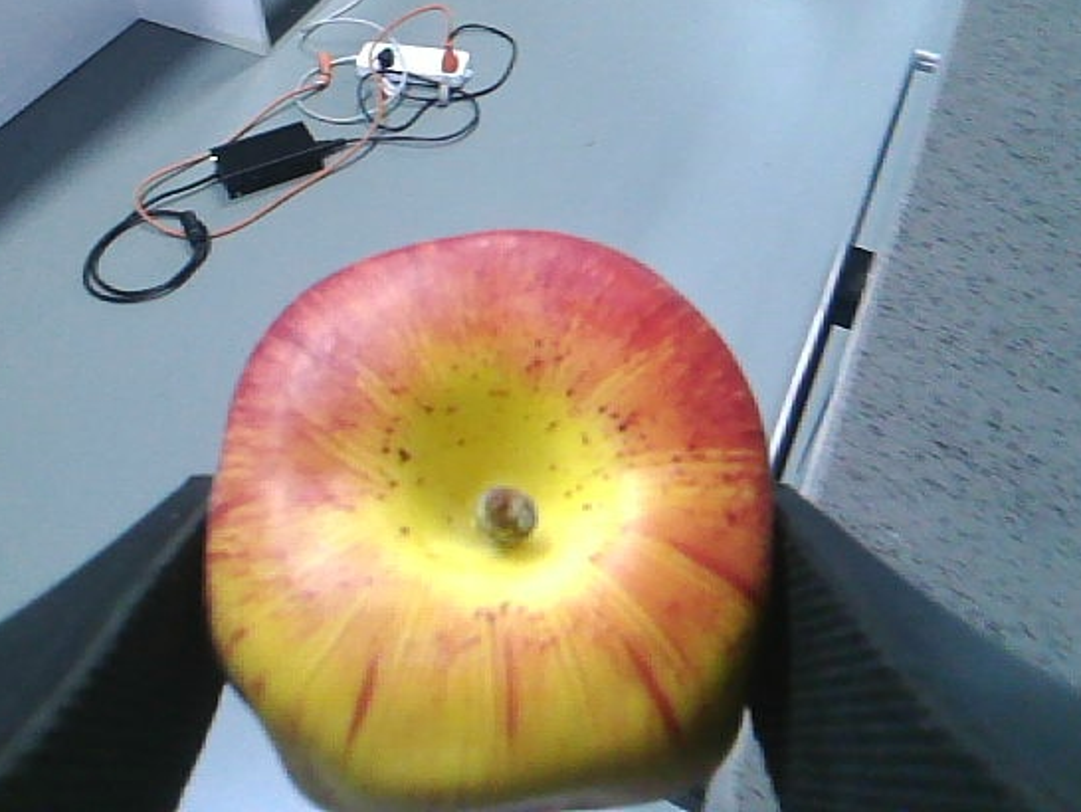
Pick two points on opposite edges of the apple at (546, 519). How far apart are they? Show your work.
Actual size ≈ 5.8 cm
Opposite edges: (211, 525), (772, 516)
Size in the image = √((772 - 211)² + (525 - 516)²) = 561 px
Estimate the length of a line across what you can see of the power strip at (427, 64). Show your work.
Actual size ≈ 22.7 cm
Opposite edges: (357, 57), (471, 69)
Size in the image = √((471 - 357)² + (69 - 57)²) = 115 px
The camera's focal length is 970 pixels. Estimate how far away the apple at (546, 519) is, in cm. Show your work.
Depth = focal length × actual size / size in the image = 970 × 5.8 / 561 = 10.0 cm
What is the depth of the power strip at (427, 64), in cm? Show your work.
Depth = focal length × actual size / size in the image = 970 × 22.7 / 115 = 191.5 cm
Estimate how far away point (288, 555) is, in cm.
9.7
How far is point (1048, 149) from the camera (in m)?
0.471
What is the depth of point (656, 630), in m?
0.083
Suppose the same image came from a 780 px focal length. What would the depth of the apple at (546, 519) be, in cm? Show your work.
Depth = focal length × actual size / size in the image = 780 × 5.8 / 561 = 8.1 cm
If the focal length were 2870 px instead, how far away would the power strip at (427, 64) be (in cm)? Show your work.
Depth = focal length × actual size / size in the image = 2870 × 22.7 / 115 = 566.5 cm
